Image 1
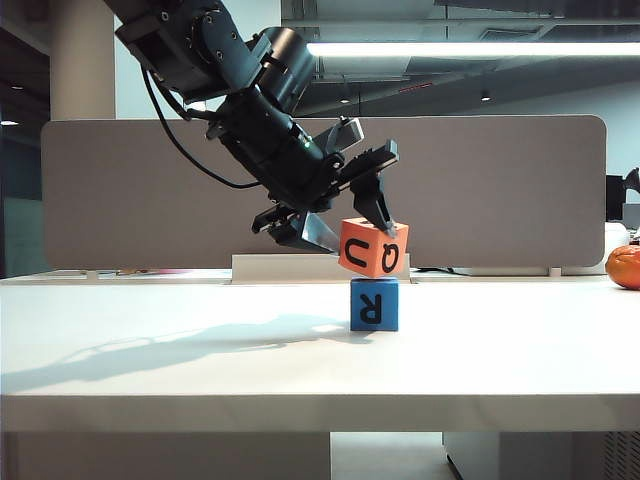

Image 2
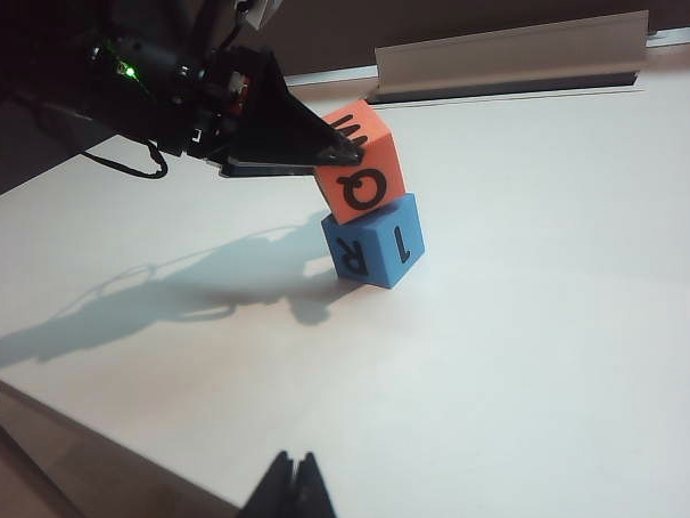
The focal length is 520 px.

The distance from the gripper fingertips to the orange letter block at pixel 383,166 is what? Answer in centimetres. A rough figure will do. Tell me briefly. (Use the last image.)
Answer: Close to 27 cm.
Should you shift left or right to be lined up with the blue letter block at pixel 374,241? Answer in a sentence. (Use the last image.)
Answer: It's right for the blue letter block at pixel 374,241.
